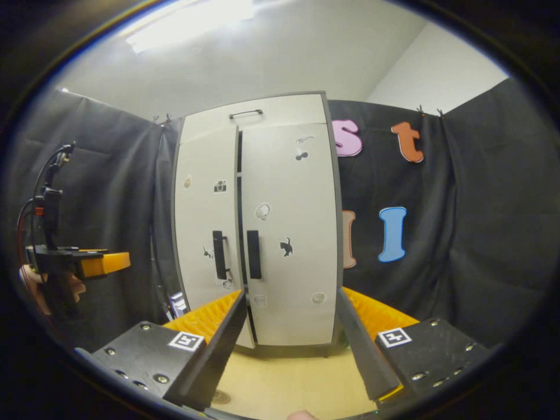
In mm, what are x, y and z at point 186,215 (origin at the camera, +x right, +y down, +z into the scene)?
(-307, 19, 559)

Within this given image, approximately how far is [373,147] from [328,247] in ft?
2.36

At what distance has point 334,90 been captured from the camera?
81.90 inches

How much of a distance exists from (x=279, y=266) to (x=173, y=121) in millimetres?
1383

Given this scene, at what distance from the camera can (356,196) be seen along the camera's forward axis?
0.87 metres

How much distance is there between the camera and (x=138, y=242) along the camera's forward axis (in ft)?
3.06

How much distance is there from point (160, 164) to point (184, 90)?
142.6cm

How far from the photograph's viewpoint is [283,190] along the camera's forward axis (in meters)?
0.50

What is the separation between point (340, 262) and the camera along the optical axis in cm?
48.6

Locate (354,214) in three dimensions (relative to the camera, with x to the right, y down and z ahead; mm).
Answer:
(366, 27, 869)

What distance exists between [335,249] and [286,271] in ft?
0.50

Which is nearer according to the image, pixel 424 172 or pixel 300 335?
pixel 300 335

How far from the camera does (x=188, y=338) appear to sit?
6.3 cm

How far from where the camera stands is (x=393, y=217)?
0.84 meters

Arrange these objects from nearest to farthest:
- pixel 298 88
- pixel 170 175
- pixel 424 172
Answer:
pixel 424 172 → pixel 170 175 → pixel 298 88

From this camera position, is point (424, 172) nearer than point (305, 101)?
No

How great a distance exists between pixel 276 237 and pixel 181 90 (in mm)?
2360

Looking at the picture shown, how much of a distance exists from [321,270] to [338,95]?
9.368 feet

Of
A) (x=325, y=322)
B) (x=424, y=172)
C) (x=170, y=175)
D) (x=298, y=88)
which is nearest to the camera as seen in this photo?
(x=325, y=322)

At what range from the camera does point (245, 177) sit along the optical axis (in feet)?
1.70

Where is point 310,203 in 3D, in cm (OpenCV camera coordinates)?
(8.2, -1.9, 49.8)

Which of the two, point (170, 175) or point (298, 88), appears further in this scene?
point (298, 88)

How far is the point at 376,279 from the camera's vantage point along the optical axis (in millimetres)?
854
